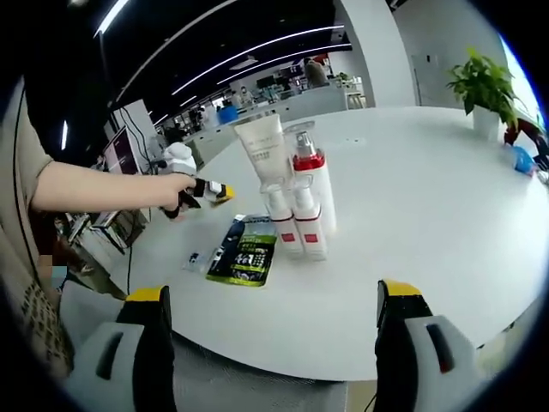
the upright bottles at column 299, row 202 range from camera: 18.6 centimetres.
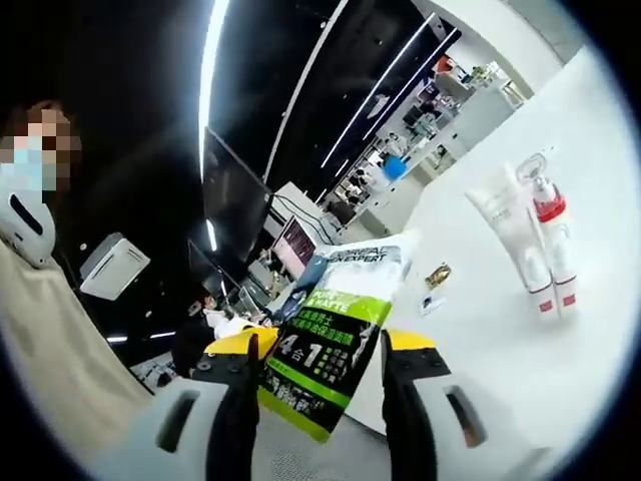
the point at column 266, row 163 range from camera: 367.9 centimetres.
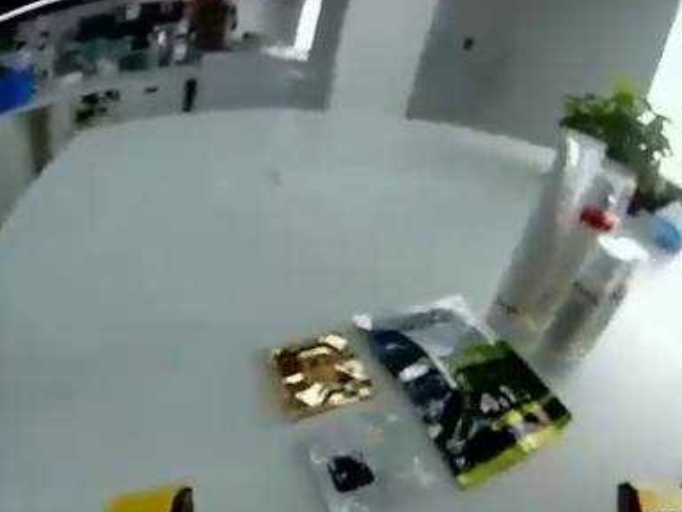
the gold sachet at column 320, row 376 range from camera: 25.0 centimetres.
